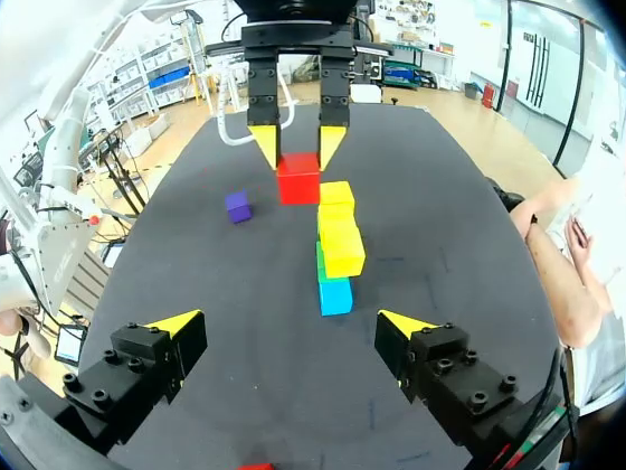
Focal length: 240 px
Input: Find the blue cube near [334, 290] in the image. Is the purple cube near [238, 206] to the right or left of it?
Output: left
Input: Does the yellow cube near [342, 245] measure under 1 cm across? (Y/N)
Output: N
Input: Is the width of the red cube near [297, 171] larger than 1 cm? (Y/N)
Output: Y
